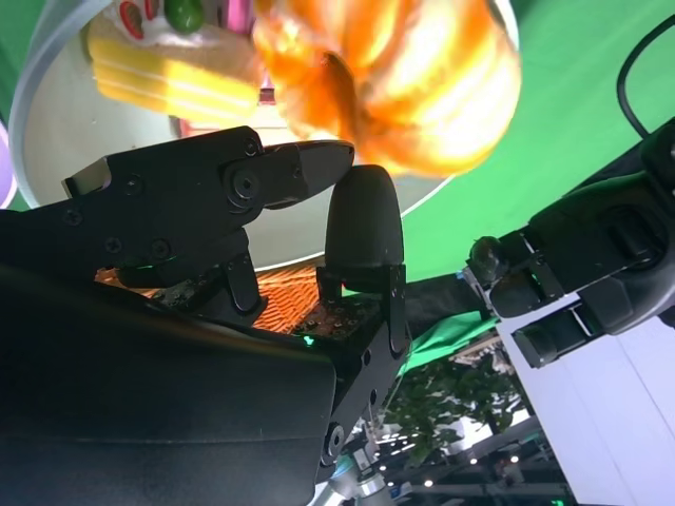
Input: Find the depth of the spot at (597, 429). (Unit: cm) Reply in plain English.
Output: Estimated at 232 cm.
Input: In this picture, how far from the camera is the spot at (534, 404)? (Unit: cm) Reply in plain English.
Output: The depth is 266 cm.
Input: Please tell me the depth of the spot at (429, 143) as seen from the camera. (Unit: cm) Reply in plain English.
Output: Somewhere near 15 cm.
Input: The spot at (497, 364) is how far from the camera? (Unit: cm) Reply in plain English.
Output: 337 cm.
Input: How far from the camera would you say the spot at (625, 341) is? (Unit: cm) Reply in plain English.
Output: Estimated at 213 cm.
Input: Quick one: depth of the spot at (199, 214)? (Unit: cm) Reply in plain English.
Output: I'd estimate 8 cm.
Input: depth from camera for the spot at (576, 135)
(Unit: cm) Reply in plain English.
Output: Maybe 47 cm.
